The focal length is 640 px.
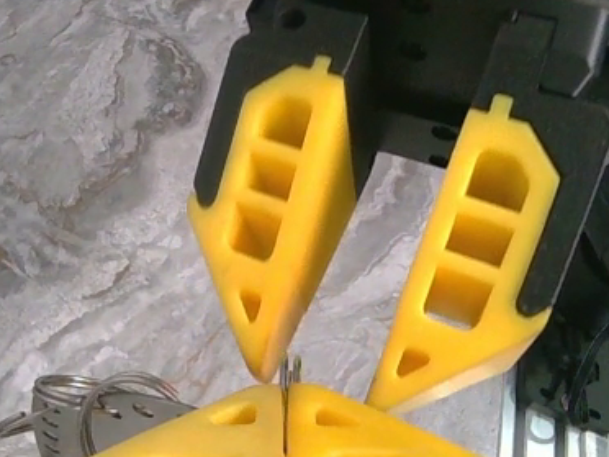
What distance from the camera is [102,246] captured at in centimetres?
42.6

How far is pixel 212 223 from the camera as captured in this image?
0.131 metres

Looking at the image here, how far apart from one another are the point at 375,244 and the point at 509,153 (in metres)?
0.380

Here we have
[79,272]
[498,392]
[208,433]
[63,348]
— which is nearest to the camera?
[208,433]

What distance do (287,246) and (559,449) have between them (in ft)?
1.285

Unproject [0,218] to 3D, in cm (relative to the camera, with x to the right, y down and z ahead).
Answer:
(-20.1, -0.7, 41.4)

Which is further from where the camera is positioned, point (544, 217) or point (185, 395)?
point (185, 395)

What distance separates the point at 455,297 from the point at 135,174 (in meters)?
0.378

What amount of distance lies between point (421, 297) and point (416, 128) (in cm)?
6.1

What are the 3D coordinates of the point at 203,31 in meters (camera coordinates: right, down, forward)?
(-0.093, -0.182, 0.580)

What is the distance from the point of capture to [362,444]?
2.94 inches

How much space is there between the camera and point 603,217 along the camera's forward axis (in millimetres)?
422

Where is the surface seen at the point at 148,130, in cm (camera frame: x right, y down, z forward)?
(-12.3, -7.7, 49.4)

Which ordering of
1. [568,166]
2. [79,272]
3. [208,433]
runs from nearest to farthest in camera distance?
1. [208,433]
2. [568,166]
3. [79,272]

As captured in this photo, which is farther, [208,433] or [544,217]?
[544,217]

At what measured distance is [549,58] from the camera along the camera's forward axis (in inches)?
4.74

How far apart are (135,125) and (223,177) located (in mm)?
385

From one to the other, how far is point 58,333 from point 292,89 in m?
0.307

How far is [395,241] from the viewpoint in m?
0.506

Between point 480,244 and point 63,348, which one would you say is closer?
point 480,244

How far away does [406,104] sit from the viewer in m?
0.160

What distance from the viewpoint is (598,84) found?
141 mm

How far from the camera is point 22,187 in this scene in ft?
1.416
